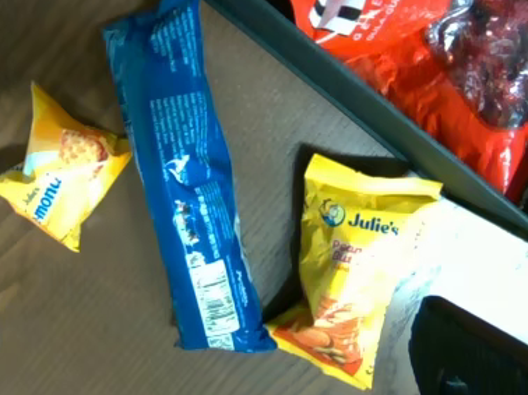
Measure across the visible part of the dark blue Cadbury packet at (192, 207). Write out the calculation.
True size ≈ 17.0 cm
Edges: (150, 13), (223, 347)
Size in pixels = √((223 − 150)² + (347 − 13)²) = 342 px
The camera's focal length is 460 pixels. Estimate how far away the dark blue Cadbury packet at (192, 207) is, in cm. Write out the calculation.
Depth = focal length × true size ÷ size in pixels = 460 × 17.0 ÷ 342 = 22.9 cm
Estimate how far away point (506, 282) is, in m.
0.24
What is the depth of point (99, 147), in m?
0.23
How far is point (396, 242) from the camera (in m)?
0.22
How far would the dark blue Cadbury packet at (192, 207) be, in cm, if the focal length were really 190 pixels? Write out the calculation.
Depth = focal length × true size ÷ size in pixels = 190 × 17.0 ÷ 342 = 9.4 cm
